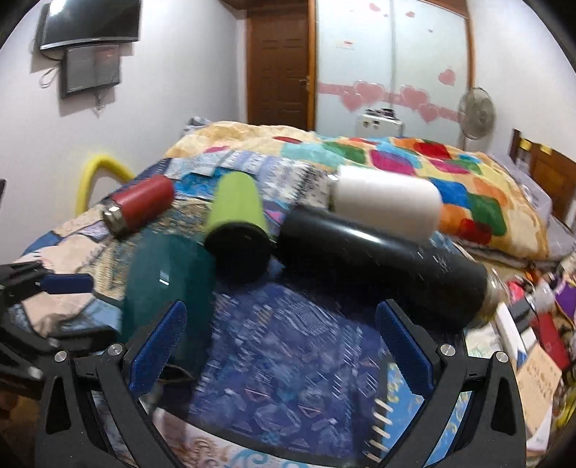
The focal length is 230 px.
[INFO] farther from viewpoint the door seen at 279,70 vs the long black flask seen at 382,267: The door.
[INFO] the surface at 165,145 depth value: 58.8 in.
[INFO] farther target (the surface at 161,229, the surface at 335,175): The surface at 161,229.
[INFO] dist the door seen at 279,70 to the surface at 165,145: 65.8 in.
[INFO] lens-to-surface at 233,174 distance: 12.1 in.
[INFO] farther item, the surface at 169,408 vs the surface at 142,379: The surface at 169,408.
